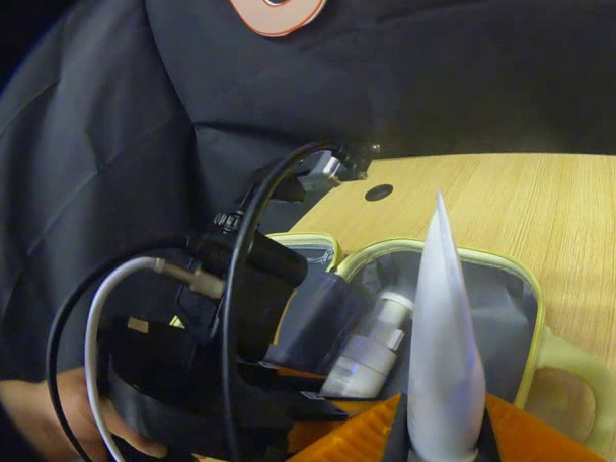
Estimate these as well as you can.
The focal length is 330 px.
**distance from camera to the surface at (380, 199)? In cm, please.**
54.9cm.

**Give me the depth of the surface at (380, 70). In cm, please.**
47.6cm.

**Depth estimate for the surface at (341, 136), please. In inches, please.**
25.2in.

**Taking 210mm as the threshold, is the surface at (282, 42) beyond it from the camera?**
Yes.

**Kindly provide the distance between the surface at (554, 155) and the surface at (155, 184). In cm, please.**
75.9cm.

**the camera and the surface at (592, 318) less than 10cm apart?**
No.

